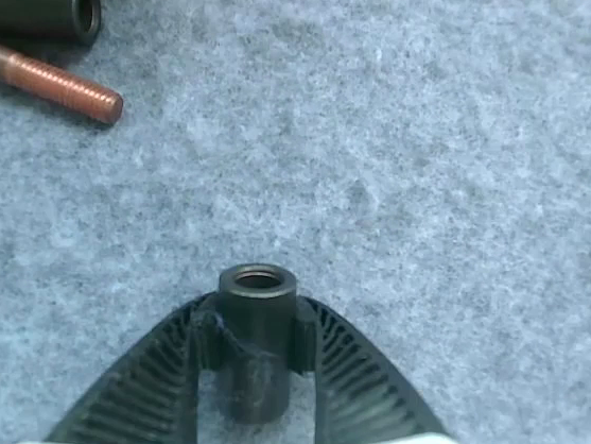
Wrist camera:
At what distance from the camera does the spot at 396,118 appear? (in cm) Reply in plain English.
From the lens, the spot at 396,118 is about 13.5cm away.

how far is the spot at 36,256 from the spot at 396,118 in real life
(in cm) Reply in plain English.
The distance separating the spot at 396,118 and the spot at 36,256 is roughly 10.6cm.

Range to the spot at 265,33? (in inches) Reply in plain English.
The estimated depth of the spot at 265,33 from the camera is 5.5in.

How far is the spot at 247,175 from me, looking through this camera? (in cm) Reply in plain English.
In this image, the depth of the spot at 247,175 is roughly 13.4cm.

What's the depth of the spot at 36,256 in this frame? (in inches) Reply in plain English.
The camera sees the spot at 36,256 at a depth of 5.3in.

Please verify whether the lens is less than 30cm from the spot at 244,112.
yes

